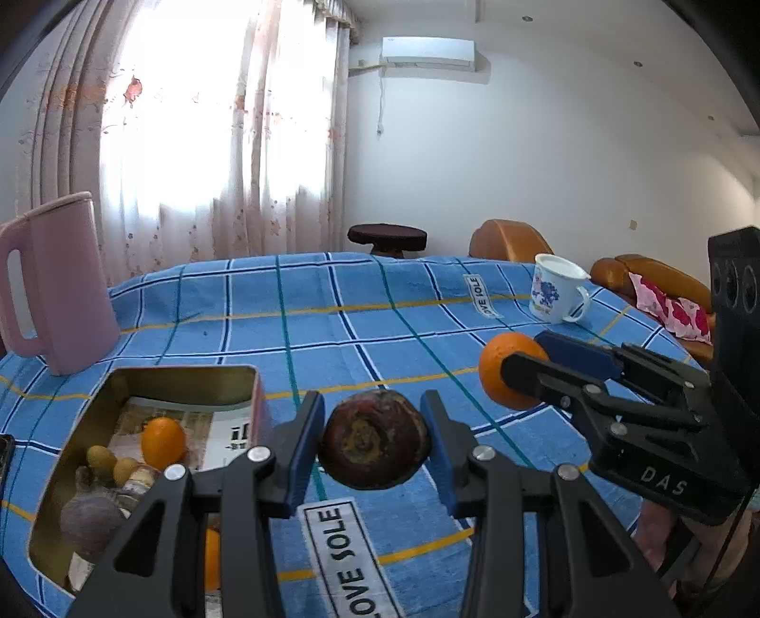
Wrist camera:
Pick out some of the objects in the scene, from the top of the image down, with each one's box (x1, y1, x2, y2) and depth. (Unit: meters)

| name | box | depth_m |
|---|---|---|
| brown leather sofa | [469, 219, 553, 263] | 1.324 |
| dark round stool | [347, 223, 427, 259] | 2.023 |
| white floral mug | [530, 254, 591, 323] | 0.386 |

